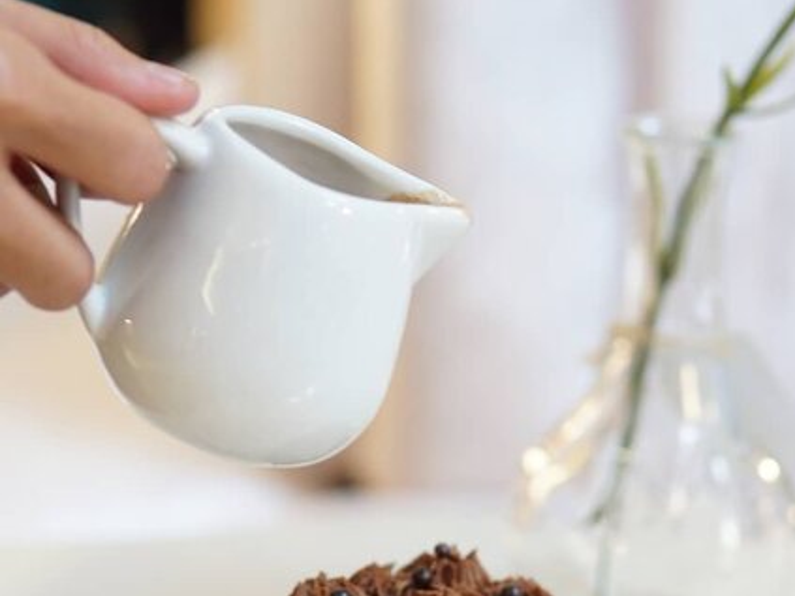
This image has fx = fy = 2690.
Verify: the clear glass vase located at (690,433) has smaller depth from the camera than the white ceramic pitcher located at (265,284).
Nope
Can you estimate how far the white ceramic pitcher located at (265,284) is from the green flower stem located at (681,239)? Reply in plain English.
About 221 mm, straight-line.
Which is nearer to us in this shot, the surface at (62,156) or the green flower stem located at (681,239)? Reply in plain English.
The surface at (62,156) is closer.
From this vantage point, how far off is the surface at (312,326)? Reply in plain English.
It's about 563 mm away.
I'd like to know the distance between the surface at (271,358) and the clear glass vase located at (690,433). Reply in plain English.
It comes to 237 mm.
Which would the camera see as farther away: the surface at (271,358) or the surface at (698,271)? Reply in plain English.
It would be the surface at (698,271).
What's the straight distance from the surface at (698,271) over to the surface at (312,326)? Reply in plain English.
~219 mm
